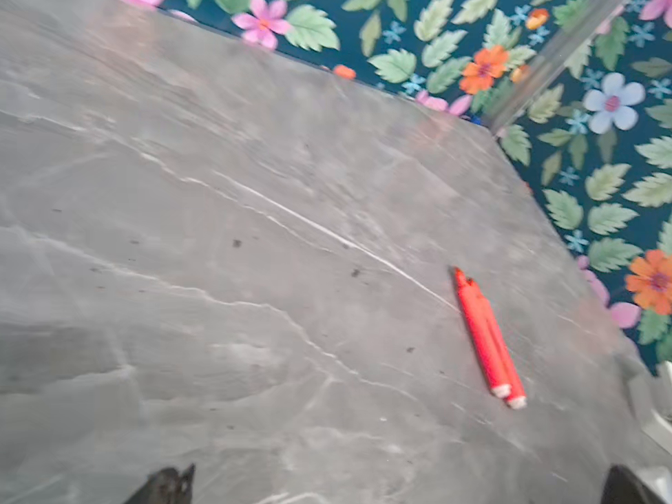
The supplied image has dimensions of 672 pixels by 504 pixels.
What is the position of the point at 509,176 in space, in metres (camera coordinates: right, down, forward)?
(0.278, -0.113, 0.703)

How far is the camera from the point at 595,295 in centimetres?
62.9

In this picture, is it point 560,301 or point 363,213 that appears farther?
point 560,301

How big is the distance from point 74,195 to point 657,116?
728 millimetres

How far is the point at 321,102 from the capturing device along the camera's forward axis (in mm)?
496

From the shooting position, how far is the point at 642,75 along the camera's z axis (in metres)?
0.635

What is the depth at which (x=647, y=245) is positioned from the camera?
0.640 m

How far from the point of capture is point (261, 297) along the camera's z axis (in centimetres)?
31.0

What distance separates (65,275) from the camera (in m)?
0.254

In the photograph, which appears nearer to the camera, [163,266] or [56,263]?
[56,263]

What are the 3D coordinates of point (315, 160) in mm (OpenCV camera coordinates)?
(-17, -79, 431)

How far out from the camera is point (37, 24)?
0.340 meters

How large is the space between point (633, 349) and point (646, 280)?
0.114 meters

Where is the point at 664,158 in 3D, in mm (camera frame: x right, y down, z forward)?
(486, -130, 618)

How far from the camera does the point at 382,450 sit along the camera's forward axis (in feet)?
0.961

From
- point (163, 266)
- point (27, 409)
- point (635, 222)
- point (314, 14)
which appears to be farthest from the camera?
point (635, 222)

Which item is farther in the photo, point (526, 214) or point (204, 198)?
point (526, 214)

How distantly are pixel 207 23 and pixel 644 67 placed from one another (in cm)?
61.4

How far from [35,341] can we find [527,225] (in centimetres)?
57.4

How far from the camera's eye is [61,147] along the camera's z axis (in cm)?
29.6

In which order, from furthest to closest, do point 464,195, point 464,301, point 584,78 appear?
point 584,78, point 464,195, point 464,301

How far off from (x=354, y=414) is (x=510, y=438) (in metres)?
0.150

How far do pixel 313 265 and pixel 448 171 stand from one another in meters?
0.300
